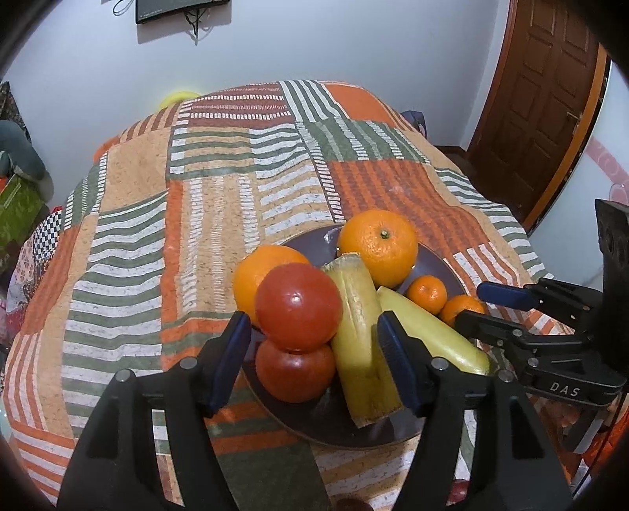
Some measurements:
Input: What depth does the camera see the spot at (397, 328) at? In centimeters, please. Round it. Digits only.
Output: 10
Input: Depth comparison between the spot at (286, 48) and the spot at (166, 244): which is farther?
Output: spot at (286, 48)
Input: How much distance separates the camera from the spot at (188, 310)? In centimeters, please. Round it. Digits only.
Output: 17
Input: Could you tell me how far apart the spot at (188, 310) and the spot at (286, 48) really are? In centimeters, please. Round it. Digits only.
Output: 116
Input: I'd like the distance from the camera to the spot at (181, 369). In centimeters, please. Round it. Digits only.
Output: 7
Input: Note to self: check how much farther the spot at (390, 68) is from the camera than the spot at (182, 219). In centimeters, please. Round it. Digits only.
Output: 78
